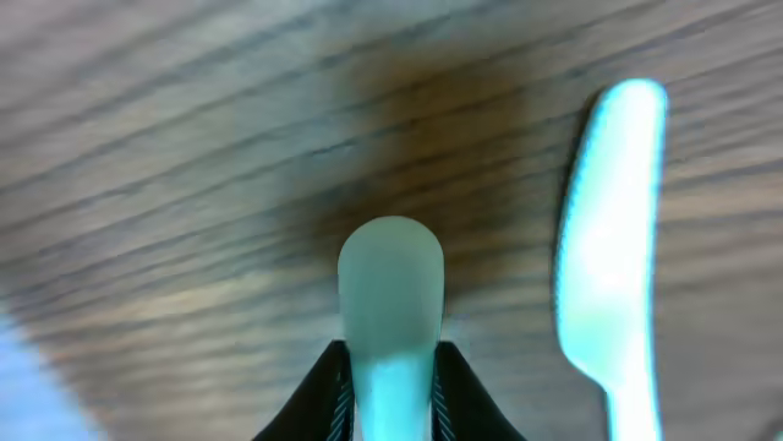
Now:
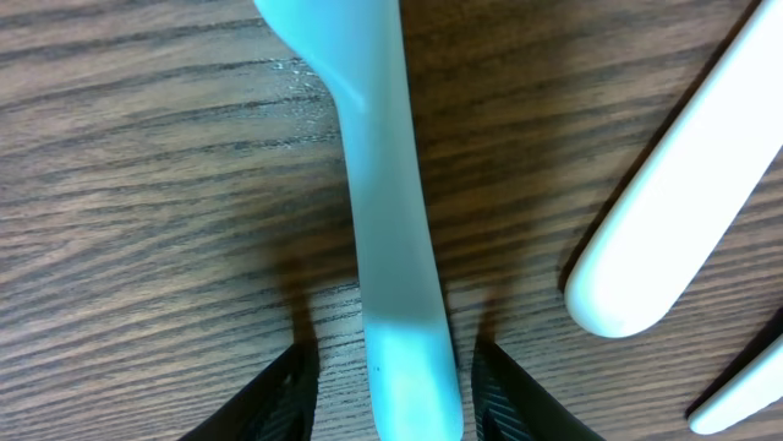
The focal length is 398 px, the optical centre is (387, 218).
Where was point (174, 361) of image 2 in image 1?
out of view
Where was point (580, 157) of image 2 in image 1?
[755, 406]
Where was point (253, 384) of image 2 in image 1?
on the gripper
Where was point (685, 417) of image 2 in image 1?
out of view
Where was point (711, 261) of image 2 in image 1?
out of view
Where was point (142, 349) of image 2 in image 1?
out of view
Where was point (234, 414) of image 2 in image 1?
on the gripper
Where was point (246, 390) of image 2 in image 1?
on the gripper
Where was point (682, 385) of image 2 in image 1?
out of view
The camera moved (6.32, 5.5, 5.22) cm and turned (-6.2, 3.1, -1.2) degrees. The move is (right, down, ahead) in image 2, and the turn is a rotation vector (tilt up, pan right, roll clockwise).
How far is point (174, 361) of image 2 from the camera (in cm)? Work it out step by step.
In image 1: out of view, so can't triangulate
Depth ≈ 9.6 cm
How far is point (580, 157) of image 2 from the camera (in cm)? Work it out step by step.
In image 1: (755, 406)
Lens distortion: small
Without the rotation = (755, 406) rotated by (6.2, -3.1, 1.2) degrees = (699, 355)
Shift in y = 355 − 157 = 198 px
Pixels from centre = 355 − 218 = 137 px
Depth = (focal length × move down − pixels from centre × move ahead) ÷ shift = (398 × 5.5 − 137 × 5.22) ÷ 198 = (2189 − 715.14) ÷ 198 = 1473.86 ÷ 198 = 7.4 cm
